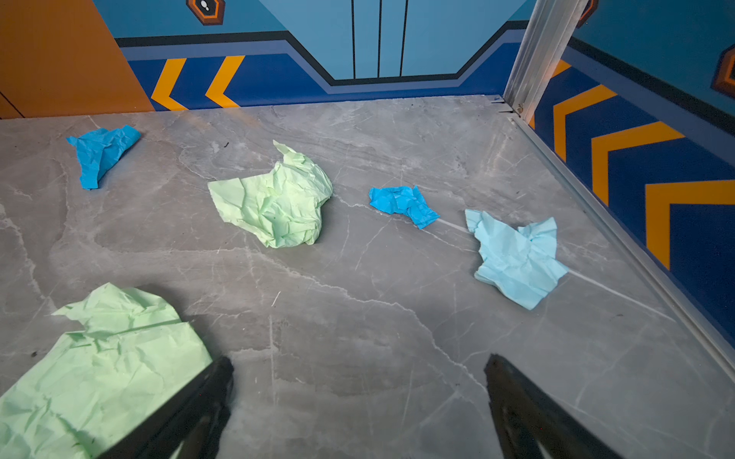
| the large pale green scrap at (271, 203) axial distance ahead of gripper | 0.131 meters. |
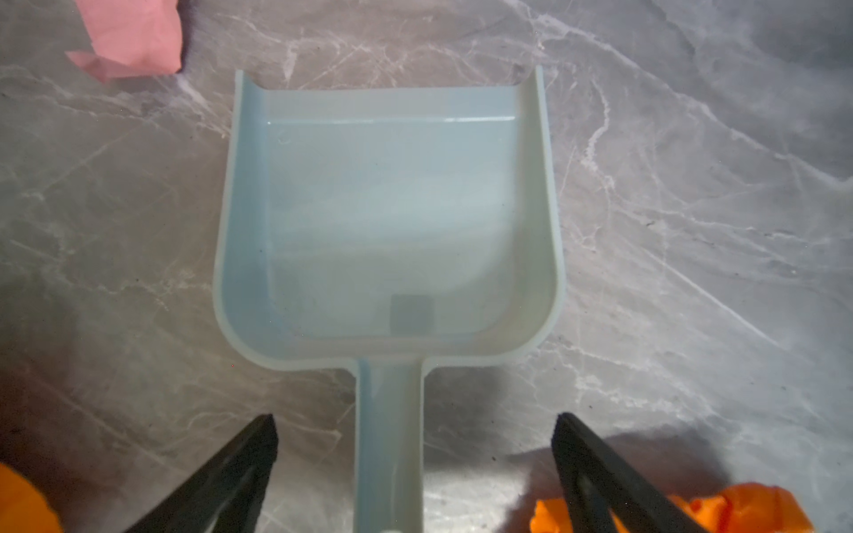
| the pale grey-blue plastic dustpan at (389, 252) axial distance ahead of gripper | 0.054 meters. |
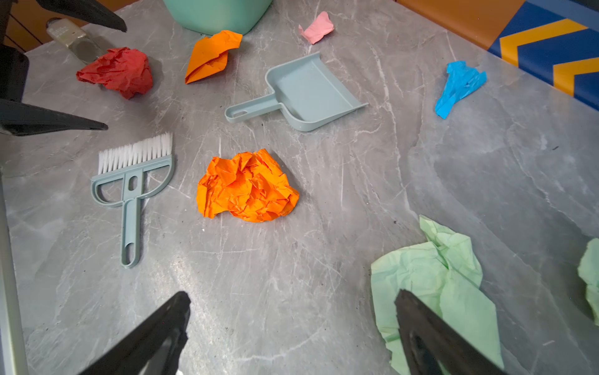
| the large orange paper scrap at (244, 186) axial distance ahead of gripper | 0.163 meters. |
